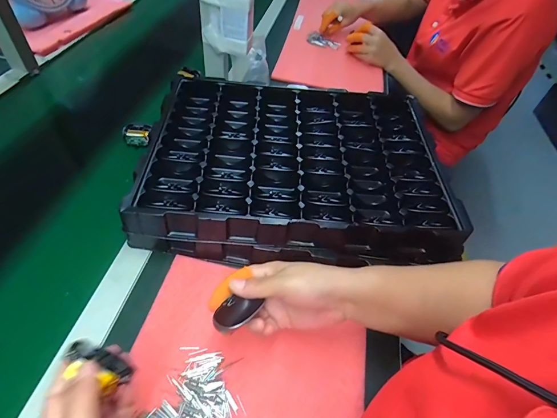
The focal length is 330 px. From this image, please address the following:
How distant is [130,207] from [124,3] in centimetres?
86.7

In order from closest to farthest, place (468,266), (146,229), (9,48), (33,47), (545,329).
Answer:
(545,329)
(468,266)
(146,229)
(9,48)
(33,47)

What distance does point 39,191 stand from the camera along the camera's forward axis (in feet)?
2.536

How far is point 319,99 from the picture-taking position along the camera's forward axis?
638 millimetres

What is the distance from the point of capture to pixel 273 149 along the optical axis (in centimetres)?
53.7

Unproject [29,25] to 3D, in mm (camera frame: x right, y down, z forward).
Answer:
(-631, -466, 841)

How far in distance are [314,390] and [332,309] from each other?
10.2cm

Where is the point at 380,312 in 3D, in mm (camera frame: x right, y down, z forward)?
(105, 106, 340)

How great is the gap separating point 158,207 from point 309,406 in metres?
0.292

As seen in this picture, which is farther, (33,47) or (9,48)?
(33,47)

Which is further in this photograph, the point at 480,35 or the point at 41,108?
the point at 41,108

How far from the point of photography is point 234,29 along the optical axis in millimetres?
573

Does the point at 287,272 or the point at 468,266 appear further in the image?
the point at 468,266

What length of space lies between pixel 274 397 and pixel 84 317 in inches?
9.54

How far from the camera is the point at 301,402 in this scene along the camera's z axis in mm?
355

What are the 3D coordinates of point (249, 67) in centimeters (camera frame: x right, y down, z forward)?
(-5.8, -28.0, 65.6)

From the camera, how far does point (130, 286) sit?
1.424 feet

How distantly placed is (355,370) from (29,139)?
85.2cm

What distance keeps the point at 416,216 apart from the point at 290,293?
248 millimetres

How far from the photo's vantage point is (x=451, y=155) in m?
0.969

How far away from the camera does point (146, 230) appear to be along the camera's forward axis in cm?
42.6

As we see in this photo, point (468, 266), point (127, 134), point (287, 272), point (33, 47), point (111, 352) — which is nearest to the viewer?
point (111, 352)

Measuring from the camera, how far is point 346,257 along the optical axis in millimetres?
448
